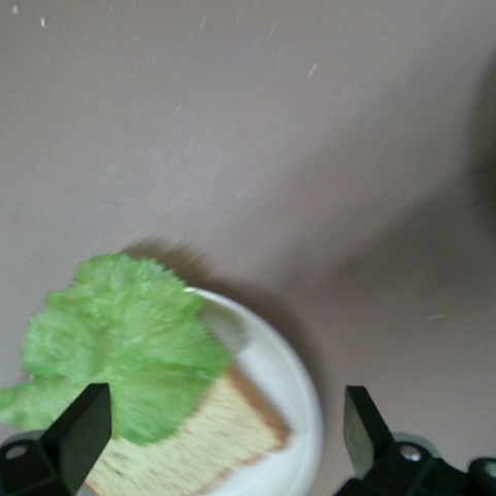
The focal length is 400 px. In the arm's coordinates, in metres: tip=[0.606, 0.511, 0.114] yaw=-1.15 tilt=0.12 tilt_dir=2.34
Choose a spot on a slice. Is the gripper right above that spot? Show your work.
Slice: at (196, 447)
Where the gripper would land: (256, 320)
Error right in the image ≈ -0.045 m
Error up in the image ≈ -0.096 m
Image right, in the arm's axes = (cos(yaw), sin(yaw)) = (cos(-1.15), sin(-1.15)) = (0.408, -0.913)
Image up, in the arm's axes = (-sin(yaw), cos(yaw)) = (0.913, 0.408)
Move = error right × image right + error up × image up = -0.045 × (0.408, -0.913) + (-0.096) × (0.913, 0.408) = (-0.106, 0.002) m
Goal = tip + move = (0.606, 0.511) + (-0.106, 0.002) = (0.500, 0.513) m
Distance to move = √((-0.106)² + 0.002²) = 0.106 m
Lined up (within 0.02 m)? 0.106 ≥ 0.02, so no
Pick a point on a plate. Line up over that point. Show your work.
Plate: at (286, 387)
Where the gripper would land: (256, 320)
Error right in the image ≈ 0.018 m
Error up in the image ≈ -0.051 m
Image right, in the arm's axes = (cos(yaw), sin(yaw)) = (cos(-1.15), sin(-1.15)) = (0.408, -0.913)
Image up, in the arm's axes = (-sin(yaw), cos(yaw)) = (0.913, 0.408)
Move = error right × image right + error up × image up = 0.018 × (0.408, -0.913) + (-0.051) × (0.913, 0.408) = (-0.039, -0.037) m
Goal = tip + move = (0.606, 0.511) + (-0.039, -0.037) = (0.567, 0.474) m
Distance to move = √((-0.039)² + (-0.037)²) = 0.054 m
Lined up before the move (within 0.02 m)? 0.054 ≥ 0.02, so no
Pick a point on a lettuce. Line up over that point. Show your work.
Lettuce: at (122, 346)
Where the gripper would land: (256, 320)
Error right in the image ≈ -0.085 m
Error up in the image ≈ -0.016 m
Image right, in the arm's axes = (cos(yaw), sin(yaw)) = (cos(-1.15), sin(-1.15)) = (0.408, -0.913)
Image up, in the arm's axes = (-sin(yaw), cos(yaw)) = (0.913, 0.408)
Move = error right × image right + error up × image up = -0.085 × (0.408, -0.913) + (-0.016) × (0.913, 0.408) = (-0.049, 0.071) m
Goal = tip + move = (0.606, 0.511) + (-0.049, 0.071) = (0.557, 0.582) m
Distance to move = √((-0.049)² + 0.071²) = 0.086 m
Lined up before the move (within 0.02 m)? 0.086 ≥ 0.02, so no
